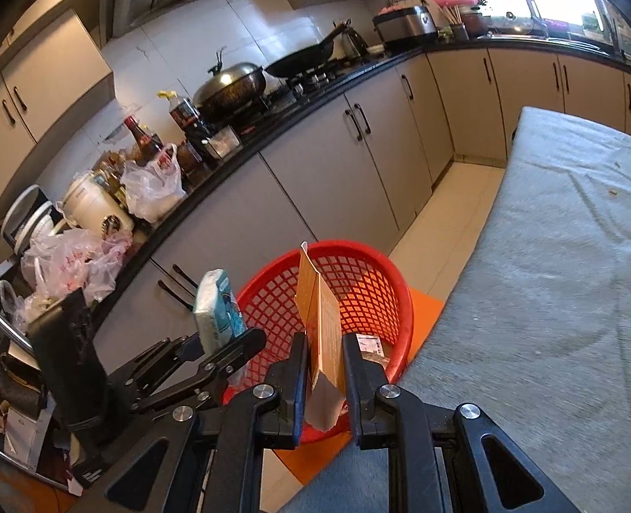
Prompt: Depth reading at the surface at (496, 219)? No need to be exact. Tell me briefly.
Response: Its depth is about 0.21 m.

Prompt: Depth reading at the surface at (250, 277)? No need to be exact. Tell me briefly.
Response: Its depth is about 0.75 m.

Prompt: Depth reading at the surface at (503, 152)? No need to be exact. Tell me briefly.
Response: Its depth is about 1.15 m.

